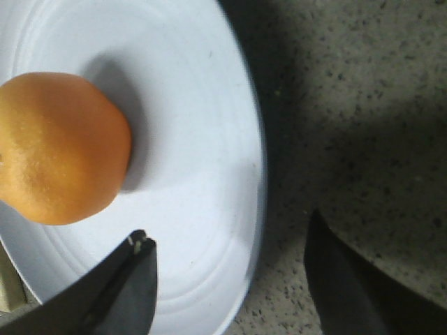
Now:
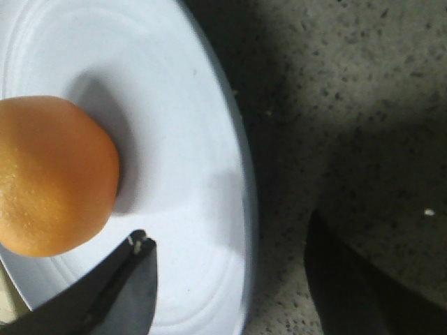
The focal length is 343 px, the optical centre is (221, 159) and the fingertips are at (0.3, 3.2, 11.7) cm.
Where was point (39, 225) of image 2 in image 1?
[57, 190]
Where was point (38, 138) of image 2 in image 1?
[61, 108]
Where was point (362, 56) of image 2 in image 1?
[363, 41]
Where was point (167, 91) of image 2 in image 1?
[182, 73]
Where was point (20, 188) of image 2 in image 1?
[43, 153]
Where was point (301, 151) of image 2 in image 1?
[306, 126]
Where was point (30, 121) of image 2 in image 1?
[54, 93]
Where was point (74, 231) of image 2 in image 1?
[89, 198]
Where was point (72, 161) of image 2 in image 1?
[91, 132]
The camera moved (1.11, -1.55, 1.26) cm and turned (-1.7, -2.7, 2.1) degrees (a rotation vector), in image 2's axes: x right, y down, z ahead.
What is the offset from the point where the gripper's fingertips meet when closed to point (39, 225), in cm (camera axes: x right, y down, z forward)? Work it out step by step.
In image 1: (57, 190)
Lens distortion: small
Without the rotation = (57, 190) rotated by (1.7, 2.7, -2.1) degrees = (78, 185)
Parallax in y = 185 - 225 = -40 px
Pixels from centre = 185 - 159 = 26 px
Depth = (focal length * move down - pixels from centre * move ahead) / parallax = (343 * (-1.55) - 26 * 1.26) / (-40) = (-531.65 - 32.76) / (-40) = -564.41 / (-40) = 14.1 cm
Right of the camera = (x - centre x) * depth / focal length = (39 - 221) * 14.1 / 343 = -7.5 cm
Down from the camera = (y - centre y) * depth / focal length = (225 - 159) * 14.1 / 343 = 2.7 cm
Offset = (right, down, depth) - fingertips = (-7.5, 2.7, 14.1) - (0.3, 3.2, 11.7) = (-7.8, -0.5, 2.4) cm
Would closing now pinch that exact spot? no
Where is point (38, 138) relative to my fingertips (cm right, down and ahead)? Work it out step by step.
In image 1: (61, 108)
Lens distortion: small
Without the rotation = (61, 108) rotated by (1.7, 2.7, -2.1) degrees = (78, 104)
Parallax in x = 78 - 38 = 40 px
Pixels from centre = 78 - 221 = -143 px
Depth = (focal length * move right - pixels from centre * move ahead) / parallax = (343 * 1.11 - (-143) * 1.26) / 40 = (380.73 - (-180.18)) / 40 = 560.91 / 40 = 14.0 cm
Right of the camera = (x - centre x) * depth / focal length = (38 - 221) * 14.0 / 343 = -7.5 cm
Down from the camera = (y - centre y) * depth / focal length = (138 - 159) * 14.0 / 343 = -0.9 cm
Offset = (right, down, depth) - fingertips = (-7.5, -0.9, 14.0) - (0.3, 3.2, 11.7) = (-7.8, -4.1, 2.3) cm
Would closing now pinch that exact spot? no
